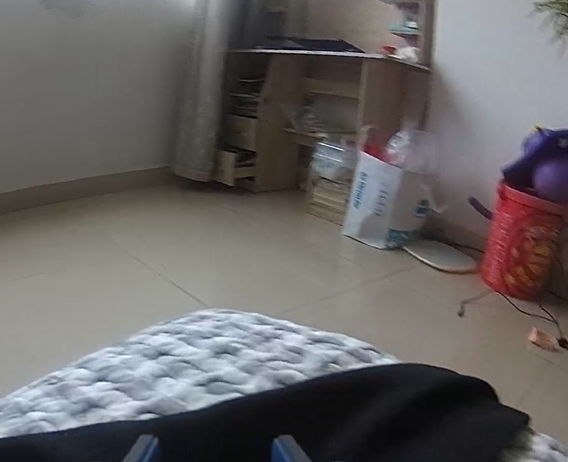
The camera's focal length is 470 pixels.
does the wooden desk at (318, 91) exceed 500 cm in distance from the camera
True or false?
false

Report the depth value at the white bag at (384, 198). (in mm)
That's 1723 mm.

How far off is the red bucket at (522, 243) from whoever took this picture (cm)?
The camera is 146 cm from the red bucket at (522, 243).

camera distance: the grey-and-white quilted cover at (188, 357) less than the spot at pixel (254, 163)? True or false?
true

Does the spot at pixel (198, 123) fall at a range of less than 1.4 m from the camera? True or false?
false

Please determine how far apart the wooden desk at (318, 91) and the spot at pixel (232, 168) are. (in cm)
About 59 cm apart.

